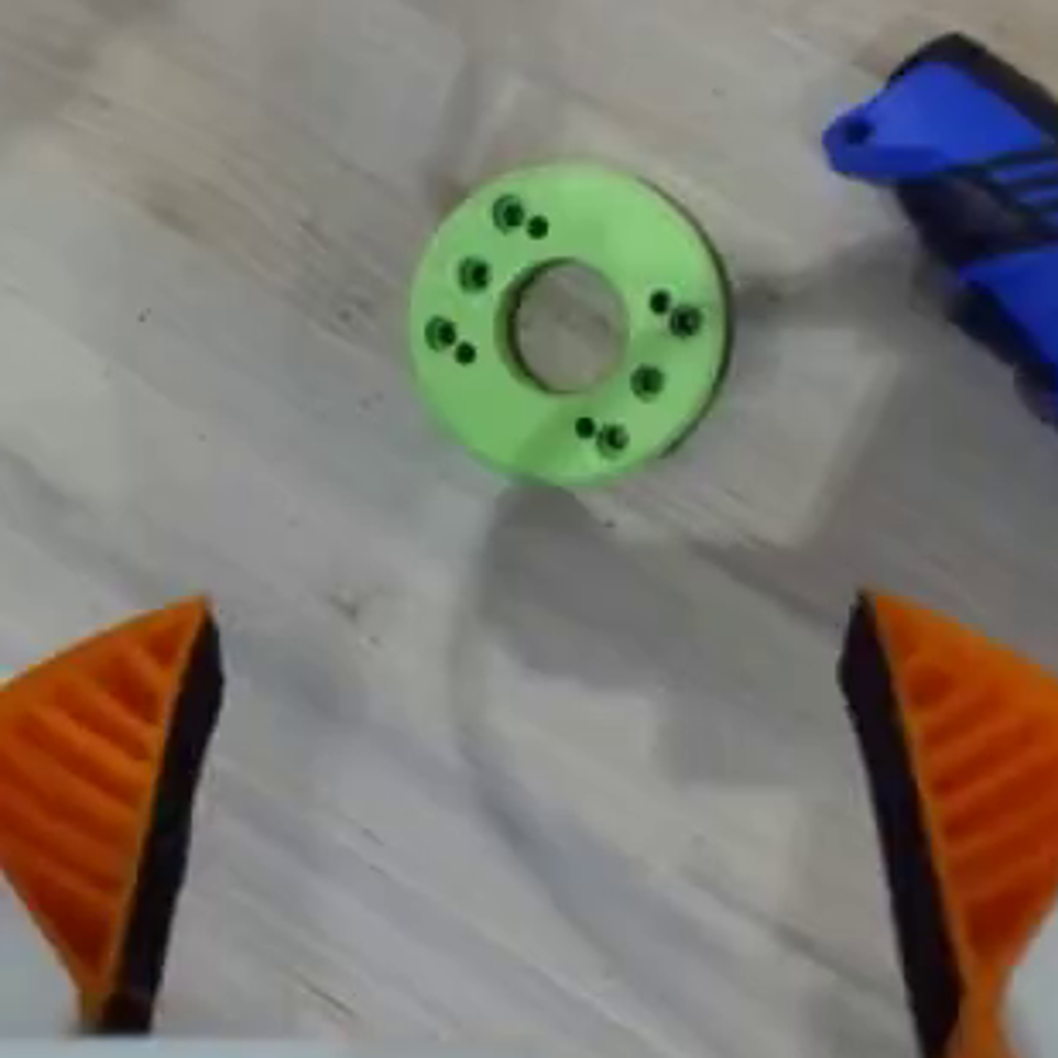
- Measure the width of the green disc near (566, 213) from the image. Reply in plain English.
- The green disc near (566, 213) measures 8.9 cm across.
